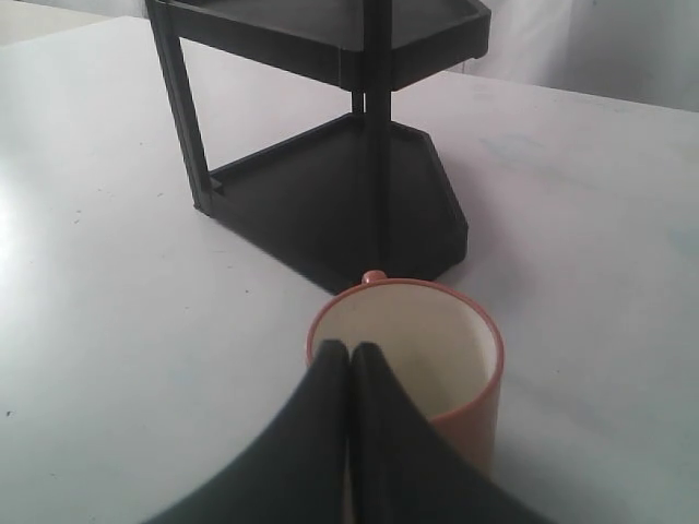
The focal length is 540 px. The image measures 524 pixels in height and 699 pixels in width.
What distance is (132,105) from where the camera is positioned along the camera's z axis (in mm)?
708

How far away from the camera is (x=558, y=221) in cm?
46.6

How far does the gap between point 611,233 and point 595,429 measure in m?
0.203

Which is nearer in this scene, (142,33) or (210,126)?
(210,126)

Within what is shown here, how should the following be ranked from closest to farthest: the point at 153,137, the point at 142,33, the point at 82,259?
1. the point at 82,259
2. the point at 153,137
3. the point at 142,33

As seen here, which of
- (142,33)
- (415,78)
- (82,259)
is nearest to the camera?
(415,78)

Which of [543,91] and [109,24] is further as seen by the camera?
[109,24]

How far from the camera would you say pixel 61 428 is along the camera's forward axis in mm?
312

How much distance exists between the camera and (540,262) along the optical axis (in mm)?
418

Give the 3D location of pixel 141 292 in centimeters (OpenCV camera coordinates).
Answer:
(-15.4, 4.0, 40.3)

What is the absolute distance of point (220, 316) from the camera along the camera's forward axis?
0.382m

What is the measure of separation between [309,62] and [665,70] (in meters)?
0.581

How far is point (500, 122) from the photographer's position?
0.647m

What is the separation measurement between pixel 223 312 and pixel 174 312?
3.5cm

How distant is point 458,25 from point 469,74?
1.736ft

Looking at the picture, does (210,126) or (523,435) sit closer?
(523,435)

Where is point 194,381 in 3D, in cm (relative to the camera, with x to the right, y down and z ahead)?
(-9.6, 8.9, 33.8)

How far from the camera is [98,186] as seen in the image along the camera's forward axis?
0.535 meters

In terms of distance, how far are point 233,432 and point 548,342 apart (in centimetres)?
20.4

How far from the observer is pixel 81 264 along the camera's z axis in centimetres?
43.1

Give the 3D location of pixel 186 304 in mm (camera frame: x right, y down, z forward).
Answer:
(-118, 48, 392)

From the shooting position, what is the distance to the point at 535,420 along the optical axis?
0.301 metres

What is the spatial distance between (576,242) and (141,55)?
2.536 ft
